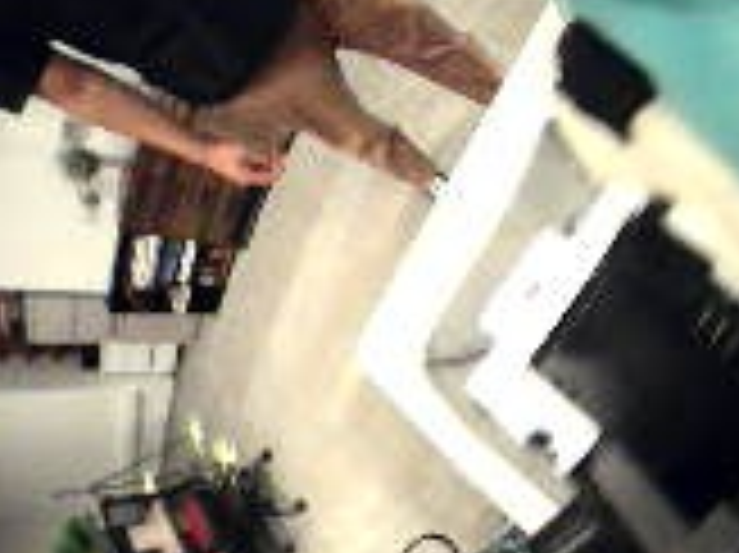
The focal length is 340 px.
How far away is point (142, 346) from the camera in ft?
8.478

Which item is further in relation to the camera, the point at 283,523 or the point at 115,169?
the point at 283,523

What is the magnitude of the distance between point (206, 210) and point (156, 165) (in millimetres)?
422

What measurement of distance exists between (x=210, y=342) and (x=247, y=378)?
64.9cm

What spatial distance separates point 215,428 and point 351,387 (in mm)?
1654

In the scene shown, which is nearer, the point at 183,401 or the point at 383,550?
the point at 383,550

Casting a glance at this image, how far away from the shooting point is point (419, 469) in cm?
124.6

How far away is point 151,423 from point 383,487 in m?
2.829

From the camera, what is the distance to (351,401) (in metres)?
1.519

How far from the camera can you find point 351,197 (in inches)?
64.63

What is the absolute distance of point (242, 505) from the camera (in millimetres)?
1949

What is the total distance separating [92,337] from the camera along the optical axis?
6.646 feet

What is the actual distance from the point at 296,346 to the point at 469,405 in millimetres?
1675

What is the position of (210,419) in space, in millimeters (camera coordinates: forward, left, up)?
(2523, 1321, -1151)

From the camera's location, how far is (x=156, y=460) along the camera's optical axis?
3137mm

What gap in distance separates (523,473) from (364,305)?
4.385ft

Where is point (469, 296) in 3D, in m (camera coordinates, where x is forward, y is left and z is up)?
(0.240, -0.072, -0.014)

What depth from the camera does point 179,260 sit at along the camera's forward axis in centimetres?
213.6

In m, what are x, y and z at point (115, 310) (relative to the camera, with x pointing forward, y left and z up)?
(1.957, 1.691, -0.196)

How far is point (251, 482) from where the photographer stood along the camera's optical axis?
6.606 feet

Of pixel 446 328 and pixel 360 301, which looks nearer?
pixel 446 328

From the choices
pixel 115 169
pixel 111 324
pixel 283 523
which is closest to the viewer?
pixel 115 169

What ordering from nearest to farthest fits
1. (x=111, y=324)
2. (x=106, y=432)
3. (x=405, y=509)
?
(x=405, y=509) → (x=111, y=324) → (x=106, y=432)
